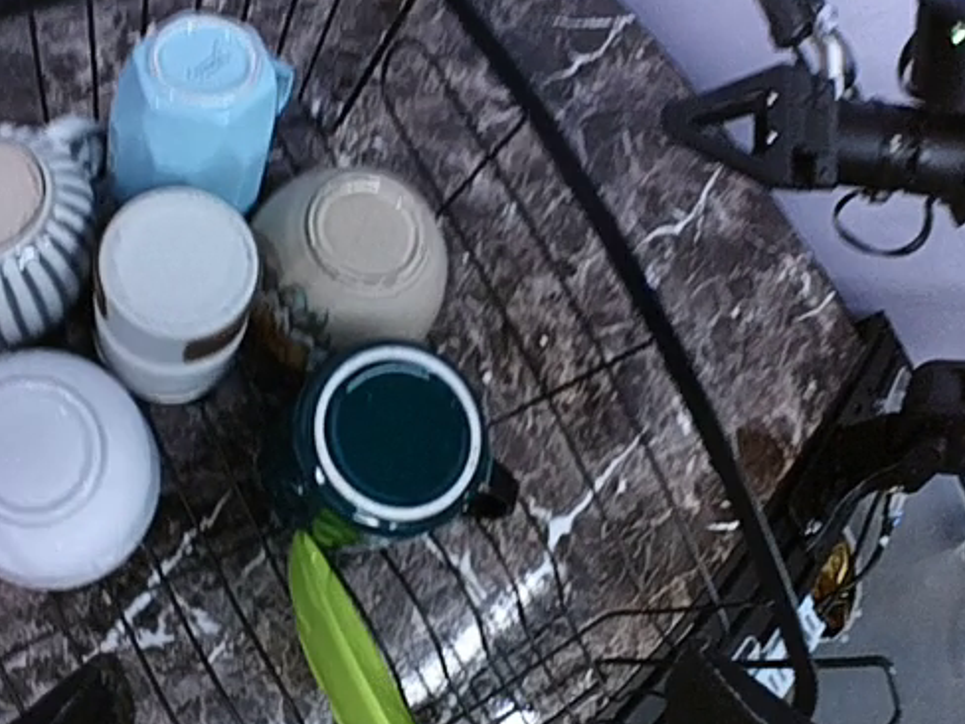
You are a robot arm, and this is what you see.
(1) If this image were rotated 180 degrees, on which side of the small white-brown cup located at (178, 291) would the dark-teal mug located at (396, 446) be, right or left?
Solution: Left.
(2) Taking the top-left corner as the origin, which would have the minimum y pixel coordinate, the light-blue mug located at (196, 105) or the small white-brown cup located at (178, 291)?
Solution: The light-blue mug.
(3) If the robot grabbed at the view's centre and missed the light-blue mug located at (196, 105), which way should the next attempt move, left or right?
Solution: Left.
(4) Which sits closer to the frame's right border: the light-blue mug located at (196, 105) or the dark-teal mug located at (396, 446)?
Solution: The dark-teal mug.
